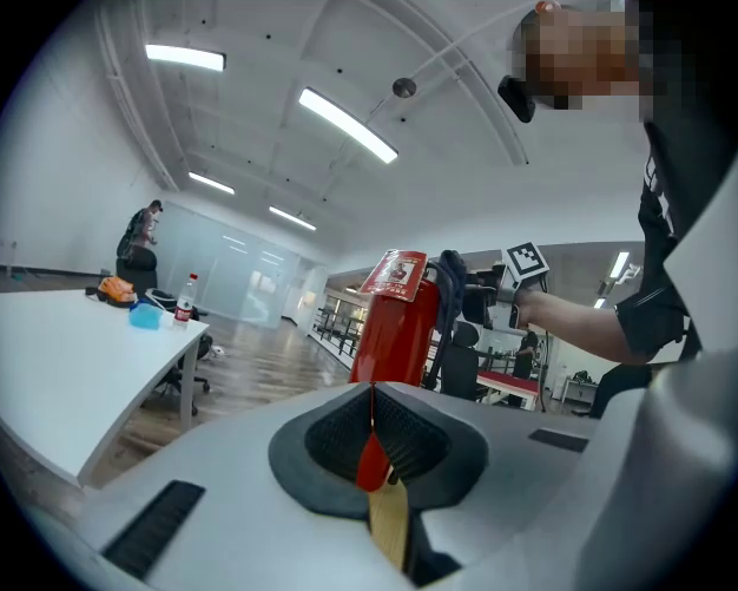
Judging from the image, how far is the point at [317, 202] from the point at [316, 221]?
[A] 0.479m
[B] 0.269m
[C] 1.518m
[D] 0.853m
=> [D]
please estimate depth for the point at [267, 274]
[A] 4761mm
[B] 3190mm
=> [A]
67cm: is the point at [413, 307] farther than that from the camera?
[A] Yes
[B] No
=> [B]
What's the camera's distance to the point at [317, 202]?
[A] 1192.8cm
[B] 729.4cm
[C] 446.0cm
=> [C]
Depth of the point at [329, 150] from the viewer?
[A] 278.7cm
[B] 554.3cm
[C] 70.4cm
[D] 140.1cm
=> [A]
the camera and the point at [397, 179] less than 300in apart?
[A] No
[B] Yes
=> [B]
